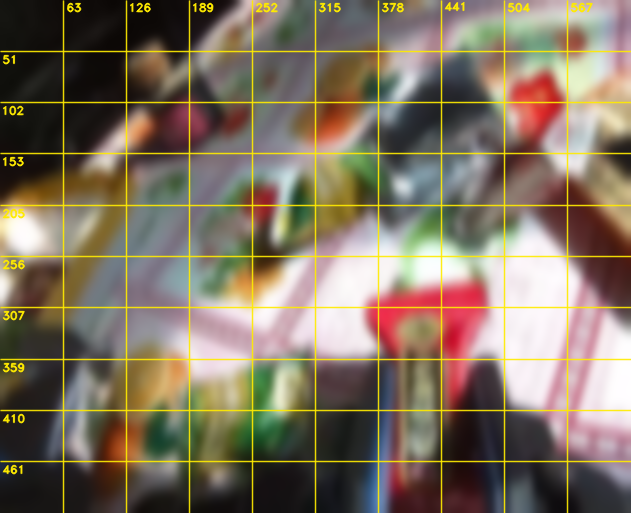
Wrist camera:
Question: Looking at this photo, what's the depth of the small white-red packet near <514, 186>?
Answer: 0.179 m

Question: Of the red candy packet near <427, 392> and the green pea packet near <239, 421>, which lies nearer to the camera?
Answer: the red candy packet

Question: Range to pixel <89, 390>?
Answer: 0.160 m

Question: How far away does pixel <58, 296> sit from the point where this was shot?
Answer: 0.269 m

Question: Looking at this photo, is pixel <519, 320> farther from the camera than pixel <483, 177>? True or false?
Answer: false

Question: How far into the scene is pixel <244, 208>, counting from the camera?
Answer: 0.300 m

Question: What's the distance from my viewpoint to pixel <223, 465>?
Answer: 0.165 m

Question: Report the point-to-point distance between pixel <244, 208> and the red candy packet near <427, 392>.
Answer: 0.214 m

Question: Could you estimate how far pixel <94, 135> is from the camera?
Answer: 1.795 m

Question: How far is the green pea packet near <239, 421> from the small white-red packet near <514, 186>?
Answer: 0.139 m

